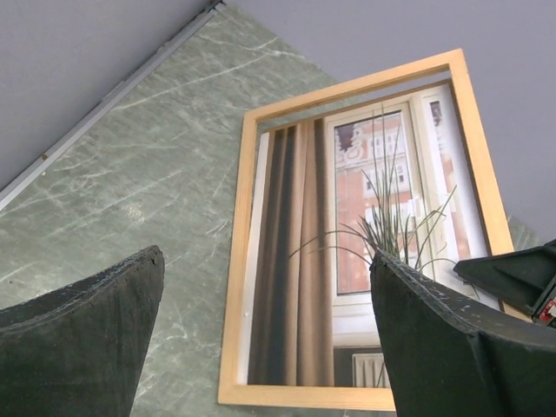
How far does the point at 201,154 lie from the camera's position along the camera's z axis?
1.885ft

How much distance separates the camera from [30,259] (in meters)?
0.428

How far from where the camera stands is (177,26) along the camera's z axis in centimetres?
67.2

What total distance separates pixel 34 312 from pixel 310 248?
1.322 feet

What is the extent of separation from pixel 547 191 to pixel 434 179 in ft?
1.683

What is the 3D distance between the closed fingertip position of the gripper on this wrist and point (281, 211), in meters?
0.362

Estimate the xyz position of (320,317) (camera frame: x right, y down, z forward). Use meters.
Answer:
(0.049, 0.126, 0.431)

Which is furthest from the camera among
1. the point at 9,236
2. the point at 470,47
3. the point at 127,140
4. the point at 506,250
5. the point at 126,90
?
the point at 470,47

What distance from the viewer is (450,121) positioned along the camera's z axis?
464mm

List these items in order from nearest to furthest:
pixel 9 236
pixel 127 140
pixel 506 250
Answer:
pixel 506 250, pixel 9 236, pixel 127 140

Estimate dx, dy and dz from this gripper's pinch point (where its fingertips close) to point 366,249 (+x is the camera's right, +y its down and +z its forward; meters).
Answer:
(0.111, 0.031, 0.301)

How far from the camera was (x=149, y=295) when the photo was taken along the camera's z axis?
0.433ft

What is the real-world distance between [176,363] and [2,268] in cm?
22.1

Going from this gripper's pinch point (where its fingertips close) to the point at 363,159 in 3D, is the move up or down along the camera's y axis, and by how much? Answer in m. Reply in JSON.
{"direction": "up", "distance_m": 0.084}

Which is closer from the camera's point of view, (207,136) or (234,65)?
(207,136)

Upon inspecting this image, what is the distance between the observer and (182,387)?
1.443ft

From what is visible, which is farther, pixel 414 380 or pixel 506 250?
pixel 506 250

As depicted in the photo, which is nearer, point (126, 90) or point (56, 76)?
point (56, 76)

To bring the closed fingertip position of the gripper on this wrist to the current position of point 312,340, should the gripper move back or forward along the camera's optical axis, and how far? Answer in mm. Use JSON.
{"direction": "forward", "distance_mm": 272}

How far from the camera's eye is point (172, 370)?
442 millimetres

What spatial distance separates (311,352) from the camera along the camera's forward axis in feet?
1.362

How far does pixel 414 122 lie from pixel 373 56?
292 mm

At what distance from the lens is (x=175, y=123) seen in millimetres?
578

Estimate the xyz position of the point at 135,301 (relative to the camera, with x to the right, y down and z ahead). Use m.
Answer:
(-0.045, 0.029, 0.119)

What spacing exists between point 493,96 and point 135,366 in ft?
2.489

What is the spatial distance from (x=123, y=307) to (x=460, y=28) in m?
0.700

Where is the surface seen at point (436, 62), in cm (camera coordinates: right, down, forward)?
(21.0, -19.2, 49.1)
